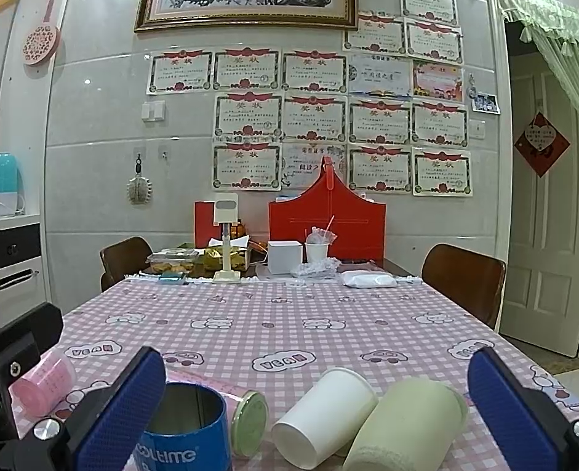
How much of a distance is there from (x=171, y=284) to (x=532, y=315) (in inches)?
91.23

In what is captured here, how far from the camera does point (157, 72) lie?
1466 millimetres

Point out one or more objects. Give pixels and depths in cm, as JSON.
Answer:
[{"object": "table", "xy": [379, 327], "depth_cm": 67.4}, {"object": "small pink cup", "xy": [43, 386], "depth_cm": 33.2}, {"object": "cream cup", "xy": [403, 444], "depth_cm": 23.8}, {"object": "white paper cup", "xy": [327, 417], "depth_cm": 30.6}]

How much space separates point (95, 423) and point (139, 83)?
167.7 centimetres

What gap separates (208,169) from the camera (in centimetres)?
151.9

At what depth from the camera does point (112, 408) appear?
80mm

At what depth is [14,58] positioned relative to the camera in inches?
54.49

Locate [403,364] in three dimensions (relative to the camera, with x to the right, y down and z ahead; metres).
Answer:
(0.164, 0.188, 0.514)

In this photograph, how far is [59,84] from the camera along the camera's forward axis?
4.770 ft

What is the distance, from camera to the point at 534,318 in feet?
7.014

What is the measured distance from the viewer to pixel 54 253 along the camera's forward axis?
1541 mm

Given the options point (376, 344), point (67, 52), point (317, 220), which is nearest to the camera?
point (376, 344)

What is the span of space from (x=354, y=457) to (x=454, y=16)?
1843 mm

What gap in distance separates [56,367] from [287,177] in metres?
1.252

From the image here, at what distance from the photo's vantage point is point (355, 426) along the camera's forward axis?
314mm

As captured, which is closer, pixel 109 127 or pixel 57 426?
pixel 57 426

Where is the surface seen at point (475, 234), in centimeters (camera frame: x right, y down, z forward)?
(83.1, -0.8, 156.6)
